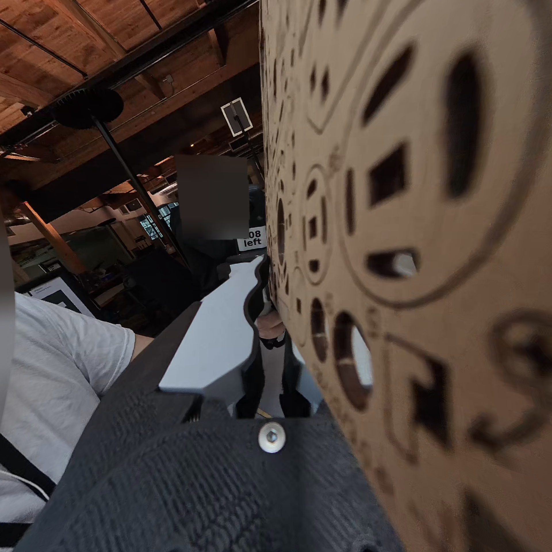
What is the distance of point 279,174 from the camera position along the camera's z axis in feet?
0.309

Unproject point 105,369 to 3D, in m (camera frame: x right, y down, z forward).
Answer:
(-0.265, 0.146, 0.360)

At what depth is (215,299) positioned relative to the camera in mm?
97

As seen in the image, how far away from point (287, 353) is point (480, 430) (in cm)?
5.9

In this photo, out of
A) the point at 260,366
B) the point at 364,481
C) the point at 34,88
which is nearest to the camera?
the point at 364,481

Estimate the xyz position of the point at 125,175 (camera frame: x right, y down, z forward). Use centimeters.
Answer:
(-316.8, -211.5, 487.5)

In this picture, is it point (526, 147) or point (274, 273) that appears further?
point (274, 273)

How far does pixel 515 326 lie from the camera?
21mm

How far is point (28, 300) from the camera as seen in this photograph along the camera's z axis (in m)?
0.328

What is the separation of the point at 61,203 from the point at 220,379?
6.804 metres

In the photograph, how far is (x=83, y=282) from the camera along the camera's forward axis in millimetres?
4262

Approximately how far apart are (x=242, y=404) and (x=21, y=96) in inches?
185.62

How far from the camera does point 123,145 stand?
180.93 inches

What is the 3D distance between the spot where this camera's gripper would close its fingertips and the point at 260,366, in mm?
87

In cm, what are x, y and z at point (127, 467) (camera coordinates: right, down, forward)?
(-2.9, 3.8, 4.6)

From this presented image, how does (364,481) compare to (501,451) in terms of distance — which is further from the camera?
(364,481)

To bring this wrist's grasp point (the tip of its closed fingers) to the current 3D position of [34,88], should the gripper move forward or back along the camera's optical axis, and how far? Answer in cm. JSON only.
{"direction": "forward", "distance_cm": 297.9}

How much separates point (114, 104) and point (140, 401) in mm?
2121

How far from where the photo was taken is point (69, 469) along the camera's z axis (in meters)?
0.049

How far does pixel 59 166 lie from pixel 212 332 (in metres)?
6.548

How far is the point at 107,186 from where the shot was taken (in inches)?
191.80

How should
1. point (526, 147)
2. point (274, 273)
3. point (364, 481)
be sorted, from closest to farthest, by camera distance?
point (526, 147)
point (364, 481)
point (274, 273)

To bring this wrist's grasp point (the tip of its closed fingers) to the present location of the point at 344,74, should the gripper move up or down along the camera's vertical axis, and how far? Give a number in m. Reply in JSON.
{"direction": "up", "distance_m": 0.022}

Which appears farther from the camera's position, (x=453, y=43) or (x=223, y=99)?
(x=223, y=99)

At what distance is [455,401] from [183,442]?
0.051 meters

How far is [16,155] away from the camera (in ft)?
12.092

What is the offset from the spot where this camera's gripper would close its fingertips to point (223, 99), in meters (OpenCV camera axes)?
(-1.004, -3.353, 4.259)
